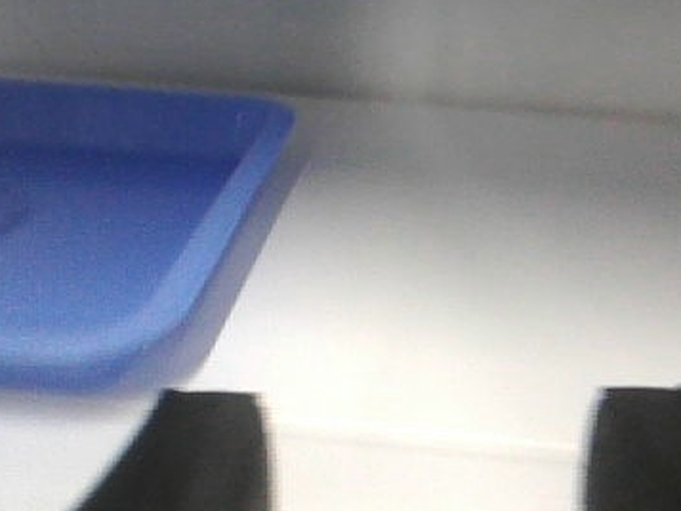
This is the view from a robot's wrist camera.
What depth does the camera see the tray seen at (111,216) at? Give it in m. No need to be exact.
Roughly 0.43 meters from the viewpoint.
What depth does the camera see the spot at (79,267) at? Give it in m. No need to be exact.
Roughly 0.40 meters from the viewpoint.
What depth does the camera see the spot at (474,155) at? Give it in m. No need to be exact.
Roughly 0.52 meters from the viewpoint.
